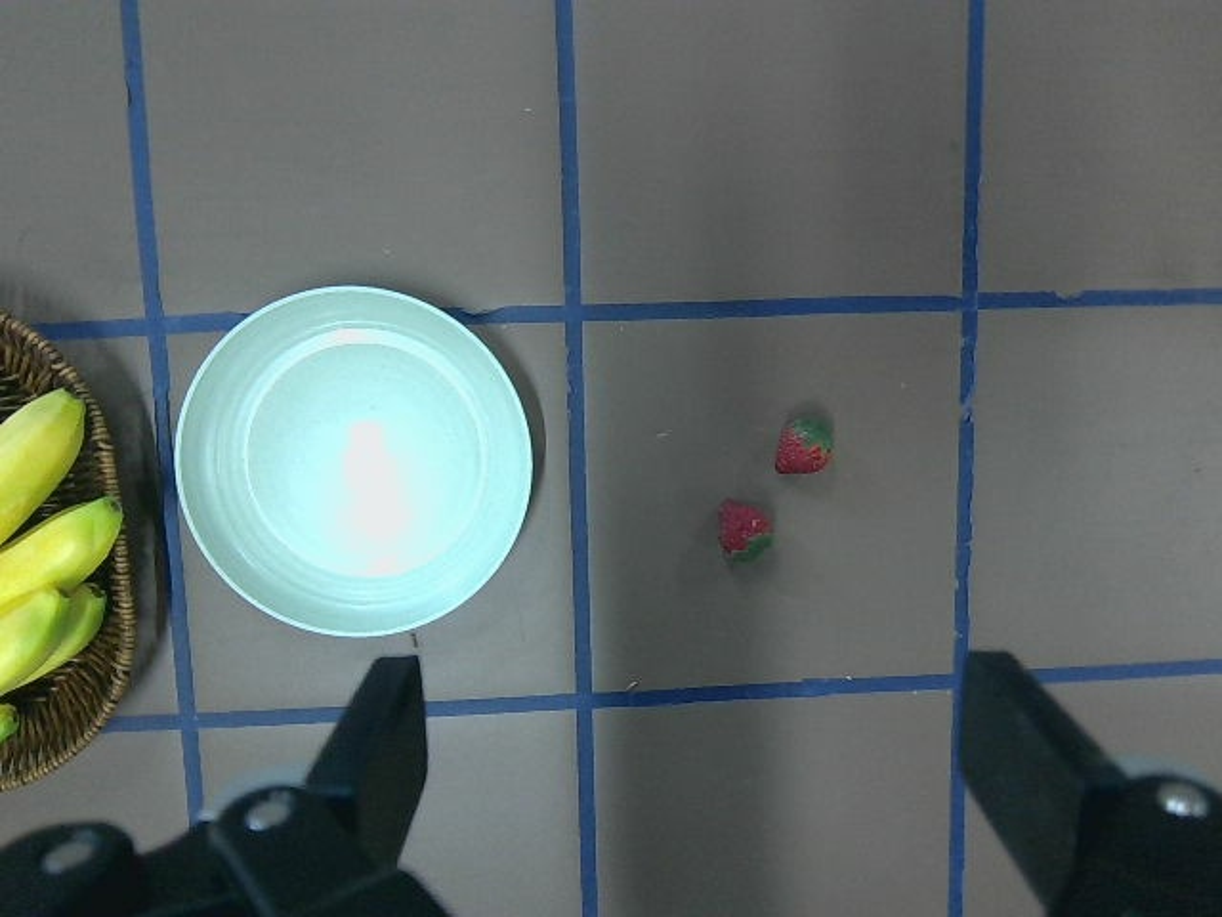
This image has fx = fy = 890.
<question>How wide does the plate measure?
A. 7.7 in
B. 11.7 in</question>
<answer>A. 7.7 in</answer>
